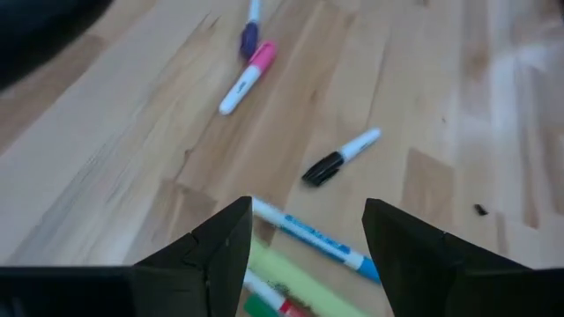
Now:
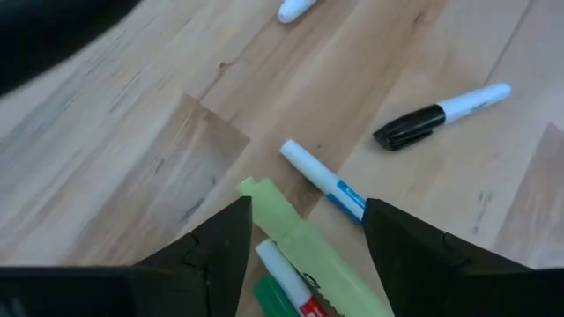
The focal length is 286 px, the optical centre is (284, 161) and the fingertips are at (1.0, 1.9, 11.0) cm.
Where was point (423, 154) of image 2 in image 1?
[337, 184]
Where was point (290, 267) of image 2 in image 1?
[267, 284]
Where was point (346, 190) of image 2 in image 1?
[292, 220]
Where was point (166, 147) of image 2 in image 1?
[157, 220]
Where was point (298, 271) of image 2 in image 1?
[272, 285]
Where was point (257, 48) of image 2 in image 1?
[209, 135]
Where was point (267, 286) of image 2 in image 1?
[253, 301]
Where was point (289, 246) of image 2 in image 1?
[261, 269]
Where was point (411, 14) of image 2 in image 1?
[308, 93]
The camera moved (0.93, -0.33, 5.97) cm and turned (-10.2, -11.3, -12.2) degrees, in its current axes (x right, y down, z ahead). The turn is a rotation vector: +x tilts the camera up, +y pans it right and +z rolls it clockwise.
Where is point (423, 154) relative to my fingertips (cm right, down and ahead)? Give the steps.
In image 1: (337, 184)
Lens distortion: small
Without the rotation = (337, 184) rotated by (10.2, 11.3, 12.2) degrees = (397, 151)
Disparity in x = 397 - 423 = -26 px
Pixels from centre = 397 - 284 = 113 px
Depth = (focal length * move right - pixels from centre * move ahead) / disparity = (286 * 0.93 - 113 * 5.97) / (-26) = (265.98 - 674.61) / (-26) = -408.63 / (-26) = 15.7 cm
Right of the camera = (x - centre x) * depth / focal length = (423 - 284) * 15.7 / 286 = 7.6 cm
Down from the camera = (y - centre y) * depth / focal length = (154 - 161) * 15.7 / 286 = -0.4 cm
Offset = (right, down, depth) - fingertips = (7.6, -0.4, 15.7) - (1.0, 1.9, 11.0) = (6.6, -2.3, 4.7) cm
Between the fingers? no
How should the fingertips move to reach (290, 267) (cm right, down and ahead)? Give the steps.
In image 1: (267, 284)
Lens distortion: small
Without the rotation = (267, 284) rotated by (10.2, 11.3, 12.2) degrees = (304, 228)
Disparity in y = 228 - 267 = -39 px
Pixels from centre = 228 - 161 = 67 px
Depth = (focal length * move down - pixels from centre * move ahead) / disparity = (286 * (-0.33) - 67 * 5.97) / (-39) = (-94.38 - 399.99) / (-39) = -494.37 / (-39) = 12.7 cm
Right of the camera = (x - centre x) * depth / focal length = (290 - 284) * 12.7 / 286 = 0.3 cm
Down from the camera = (y - centre y) * depth / focal length = (267 - 161) * 12.7 / 286 = 4.7 cm
Offset = (right, down, depth) - fingertips = (0.3, 4.7, 12.7) - (1.0, 1.9, 11.0) = (-0.7, 2.8, 1.7) cm
Between the fingers? no
